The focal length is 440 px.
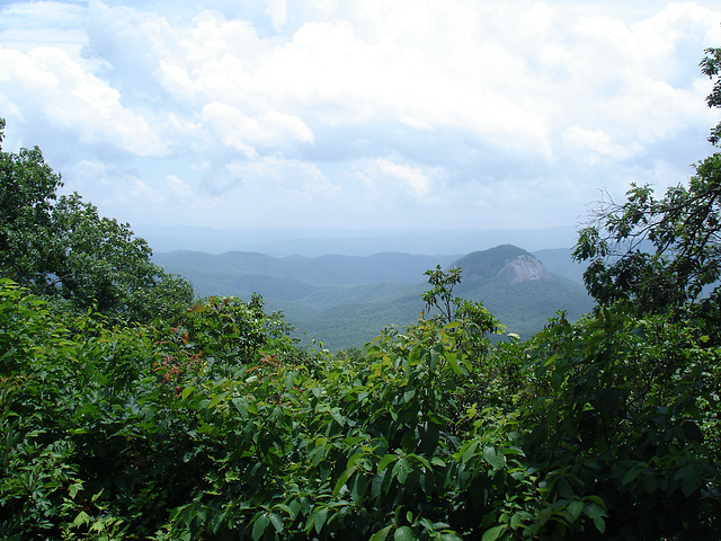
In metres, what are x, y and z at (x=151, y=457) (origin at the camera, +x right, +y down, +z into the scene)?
(-1.61, 1.44, 3.40)

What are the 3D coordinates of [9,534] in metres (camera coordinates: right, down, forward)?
(-2.29, 1.72, 2.88)

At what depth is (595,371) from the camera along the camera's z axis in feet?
7.39

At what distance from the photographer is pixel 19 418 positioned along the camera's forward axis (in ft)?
10.4

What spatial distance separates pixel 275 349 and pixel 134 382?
2.06m

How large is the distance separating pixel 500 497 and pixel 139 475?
264cm

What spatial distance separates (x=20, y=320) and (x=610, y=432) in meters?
4.64

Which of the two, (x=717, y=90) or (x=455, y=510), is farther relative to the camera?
(x=717, y=90)

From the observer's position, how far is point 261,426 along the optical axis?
250 cm

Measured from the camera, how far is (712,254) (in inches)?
315

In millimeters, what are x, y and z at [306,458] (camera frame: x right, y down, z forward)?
(-327, 1148, 2701)

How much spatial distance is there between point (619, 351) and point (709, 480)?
0.70 metres

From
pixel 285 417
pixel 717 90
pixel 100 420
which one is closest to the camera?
pixel 285 417

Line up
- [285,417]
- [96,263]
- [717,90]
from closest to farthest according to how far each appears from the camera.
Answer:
[285,417] < [717,90] < [96,263]

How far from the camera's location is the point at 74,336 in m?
4.69

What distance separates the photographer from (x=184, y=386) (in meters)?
3.21

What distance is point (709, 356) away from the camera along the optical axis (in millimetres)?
3480

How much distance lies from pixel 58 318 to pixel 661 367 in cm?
589

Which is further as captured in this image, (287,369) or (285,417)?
(287,369)

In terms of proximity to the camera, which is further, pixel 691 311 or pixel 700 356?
pixel 691 311

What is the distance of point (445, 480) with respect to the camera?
2164mm

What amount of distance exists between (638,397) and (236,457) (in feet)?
8.36

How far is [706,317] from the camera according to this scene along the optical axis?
229 inches
